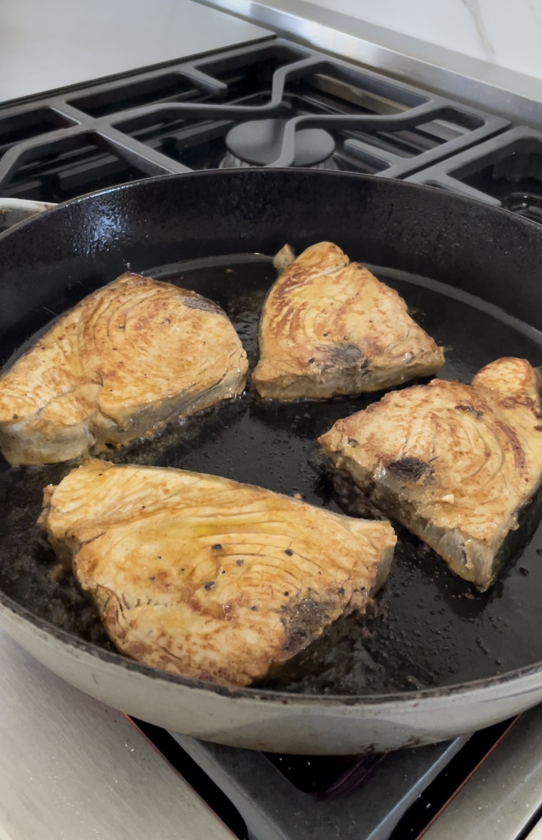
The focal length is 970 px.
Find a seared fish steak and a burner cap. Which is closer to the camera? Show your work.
Seared fish steak: pixel (210, 565), depth ≈ 44.3 cm
Burner cap: pixel (270, 143), depth ≈ 69.9 cm
Comparison: 44.3 < 69.9
Closer to the camera: seared fish steak
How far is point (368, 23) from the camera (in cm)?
87.4
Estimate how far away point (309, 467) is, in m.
0.52
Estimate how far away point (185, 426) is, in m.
0.54
